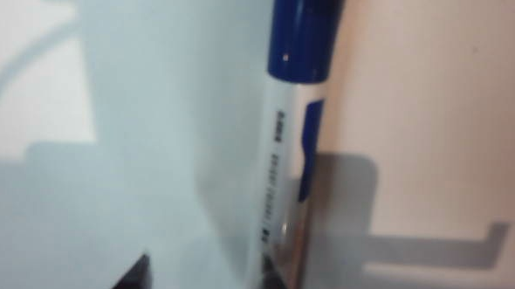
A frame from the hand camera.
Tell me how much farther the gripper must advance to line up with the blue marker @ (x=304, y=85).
1.8 cm
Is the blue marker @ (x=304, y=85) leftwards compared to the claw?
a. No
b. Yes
a
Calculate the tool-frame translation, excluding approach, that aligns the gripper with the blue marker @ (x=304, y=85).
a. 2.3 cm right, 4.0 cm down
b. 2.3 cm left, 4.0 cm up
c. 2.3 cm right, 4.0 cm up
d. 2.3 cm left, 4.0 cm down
c
